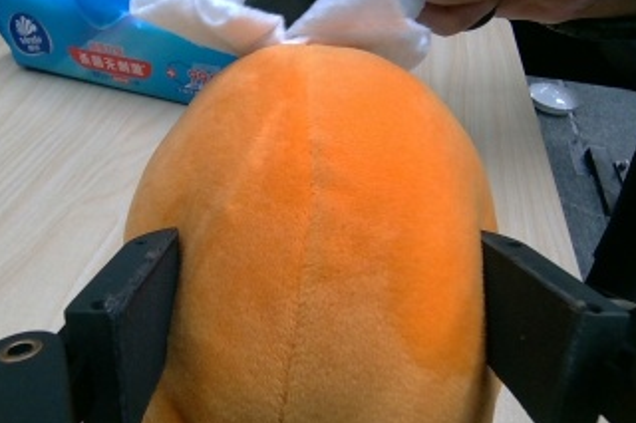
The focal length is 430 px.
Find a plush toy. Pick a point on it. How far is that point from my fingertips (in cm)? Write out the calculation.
Where the fingertips would meet: pixel (318, 257), depth ≈ 11.4 cm
Plush toy: pixel (315, 183), depth ≈ 7.4 cm
Ahead = object depth - fingertip depth = 7.4 - 11.4 = -4.0 cm
Right of the fingertips ≈ -0.4 cm
Down from the fingertips ≈ -1.5 cm
Total distance = √(ahead² + right² + down²) = √((-4.0)² + (-0.4)² + (-1.5)²) = 4.3 cm
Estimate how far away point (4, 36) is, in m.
0.296
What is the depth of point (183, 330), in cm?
7.8
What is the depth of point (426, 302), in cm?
7.2
